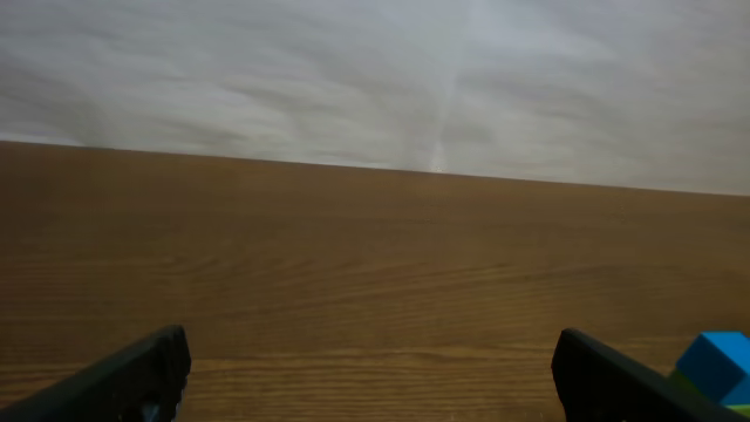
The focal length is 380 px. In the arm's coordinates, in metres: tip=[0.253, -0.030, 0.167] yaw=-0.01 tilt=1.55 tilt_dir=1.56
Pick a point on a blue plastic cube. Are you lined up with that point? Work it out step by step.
Blue plastic cube: pixel (715, 361)
Going straight down, the gripper lands: below the picture
Error right in the picture: about 0.202 m
Error up in the picture: about 0.093 m
Picture right, in the arm's axes = (cos(yaw), sin(yaw)) = (cos(-0.01), sin(-0.01)) = (1.000, -0.010)
Picture up, in the arm's axes = (-sin(yaw), cos(yaw)) = (0.010, 1.000)
Move = error right * picture right + error up * picture up = 0.202 * (1.000, -0.010) + 0.093 * (0.010, 1.000) = (0.203, 0.091) m
Target = tip + move = (0.253, -0.030) + (0.203, 0.091) = (0.456, 0.061) m
Distance to move = sqrt(0.203^2 + 0.091^2) = 0.222 m
Lined up (within 0.02 m)? 0.222 >= 0.02, so no
